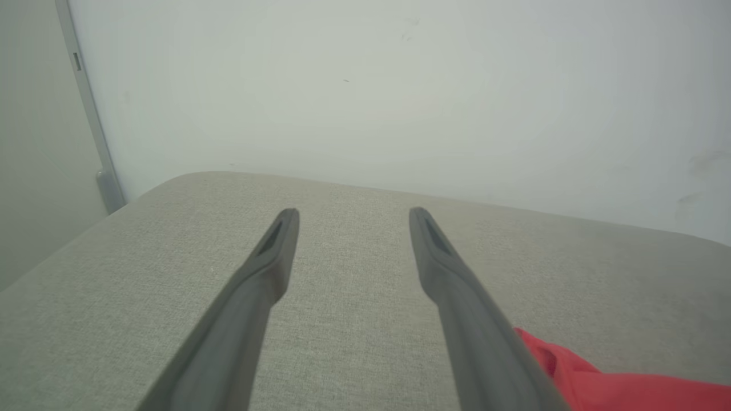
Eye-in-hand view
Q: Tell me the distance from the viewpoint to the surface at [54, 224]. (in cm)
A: approx. 63.8 centimetres
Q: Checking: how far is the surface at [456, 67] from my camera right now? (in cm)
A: approx. 56.9 centimetres
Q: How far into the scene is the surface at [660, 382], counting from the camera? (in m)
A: approx. 0.194 metres
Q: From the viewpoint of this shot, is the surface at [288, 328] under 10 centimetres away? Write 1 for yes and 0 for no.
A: 0
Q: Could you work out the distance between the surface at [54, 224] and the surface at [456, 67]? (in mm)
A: approx. 992 millimetres
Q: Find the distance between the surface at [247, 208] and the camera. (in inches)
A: approx. 16.1 inches
